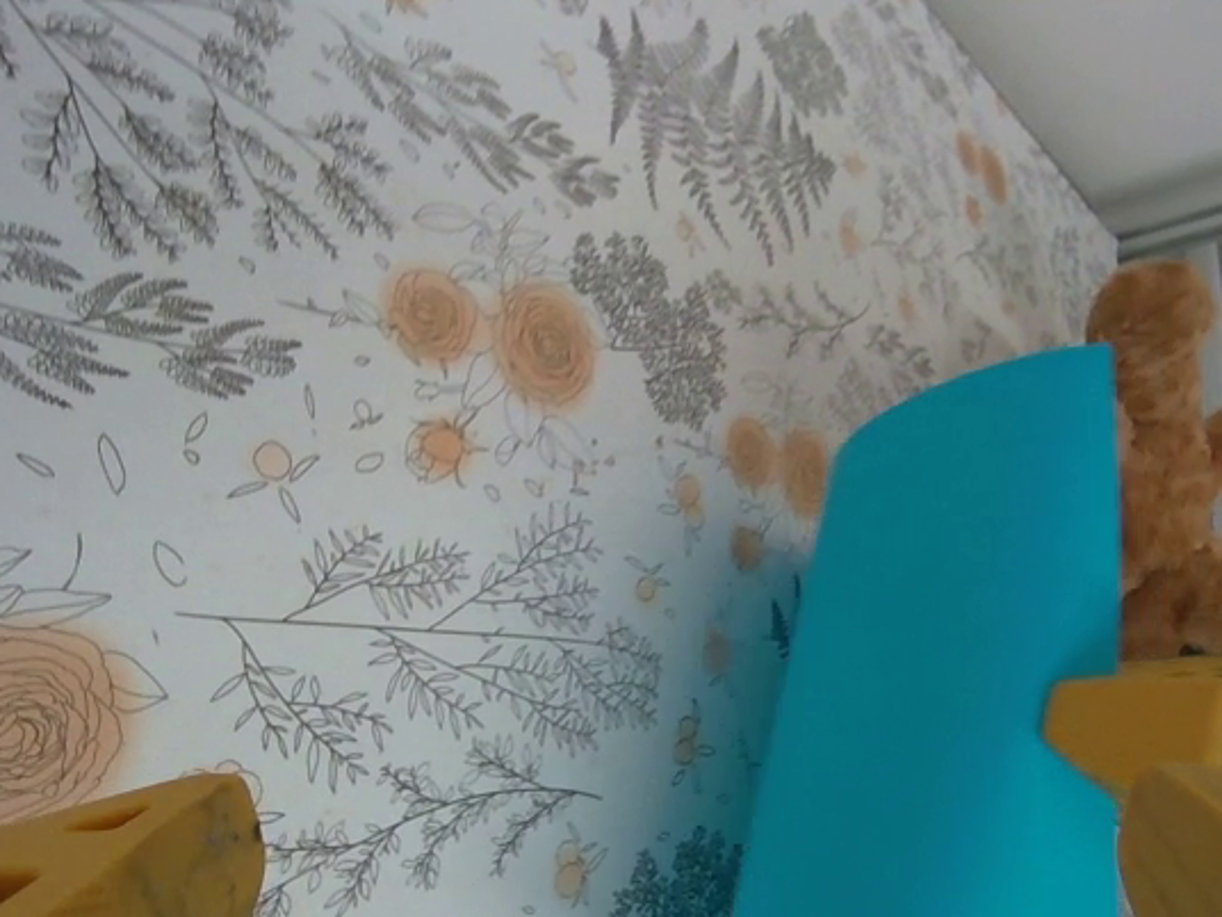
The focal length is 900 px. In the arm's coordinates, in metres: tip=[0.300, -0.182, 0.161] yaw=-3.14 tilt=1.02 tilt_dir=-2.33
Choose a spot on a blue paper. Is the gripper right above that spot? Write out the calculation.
Blue paper: pixel (931, 872)
Where the gripper would land: (170, 751)
Gap right in the image ≈ 0.136 m
Gap up in the image ≈ -0.032 m
Image right, in the arm's axes = (cos(yaw), sin(yaw)) = (cos(-3.14), sin(-3.14)) = (-1.000, -0.002)
Image up, in the arm's axes = (-sin(yaw), cos(yaw)) = (0.002, -1.000)
Move = gap right * image right + gap up * image up = 0.136 * (-1.000, -0.002) + (-0.032) * (0.002, -1.000) = (-0.136, 0.032) m
Target = tip + move = (0.300, -0.182) + (-0.136, 0.032) = (0.164, -0.150) m
Length of the move = sqrt((-0.136)^2 + 0.032^2) = 0.140 m
Lined up (within 0.02 m)? 0.140 >= 0.02, so no
